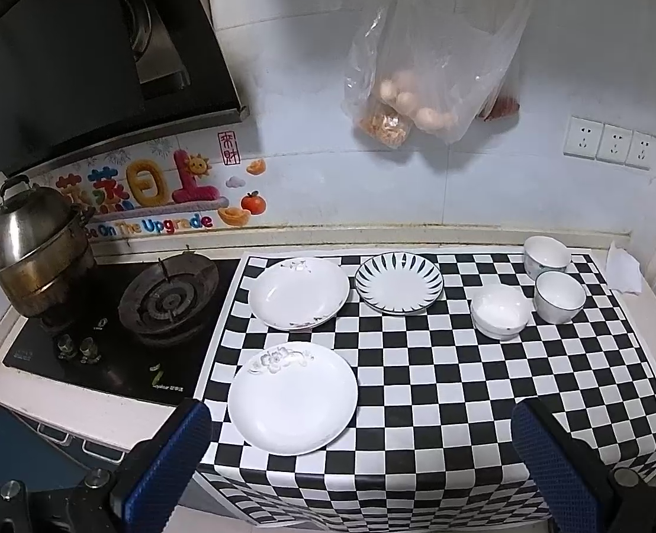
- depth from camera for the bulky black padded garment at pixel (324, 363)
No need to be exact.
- The camera can't see the bulky black padded garment from here.
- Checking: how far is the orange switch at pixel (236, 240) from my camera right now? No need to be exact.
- I can't see the orange switch here.
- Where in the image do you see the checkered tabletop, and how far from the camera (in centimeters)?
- (417, 395), 54 centimetres
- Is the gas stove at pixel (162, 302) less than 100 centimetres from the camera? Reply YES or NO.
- YES
